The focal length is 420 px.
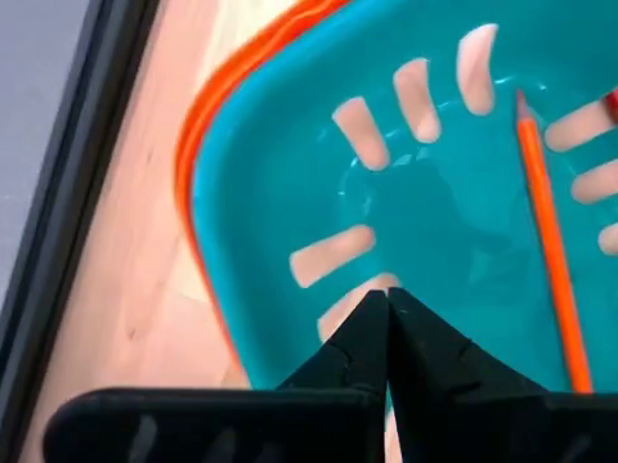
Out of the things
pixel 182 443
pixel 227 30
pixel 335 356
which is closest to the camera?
pixel 182 443

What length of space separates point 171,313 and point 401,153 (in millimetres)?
143

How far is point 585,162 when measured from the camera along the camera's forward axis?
0.575 feet

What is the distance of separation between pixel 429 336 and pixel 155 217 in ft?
0.595

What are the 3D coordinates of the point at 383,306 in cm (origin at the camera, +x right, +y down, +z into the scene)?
(1.6, 1.6, 9.0)

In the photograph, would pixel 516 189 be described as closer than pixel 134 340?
Yes

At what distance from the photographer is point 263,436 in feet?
0.118

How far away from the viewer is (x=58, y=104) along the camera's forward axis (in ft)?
0.745

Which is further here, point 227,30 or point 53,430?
point 227,30

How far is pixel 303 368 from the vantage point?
2.54 inches

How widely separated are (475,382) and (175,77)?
0.206m

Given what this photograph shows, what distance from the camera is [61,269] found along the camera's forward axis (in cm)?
23.7

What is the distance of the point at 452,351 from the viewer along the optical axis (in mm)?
68

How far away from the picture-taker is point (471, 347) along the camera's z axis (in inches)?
2.74

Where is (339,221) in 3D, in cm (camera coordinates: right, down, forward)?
(1.5, -0.5, 20.0)

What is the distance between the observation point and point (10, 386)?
0.784ft

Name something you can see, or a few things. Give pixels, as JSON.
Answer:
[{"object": "basket", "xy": [267, 193]}]

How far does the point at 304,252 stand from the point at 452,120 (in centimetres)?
9.3
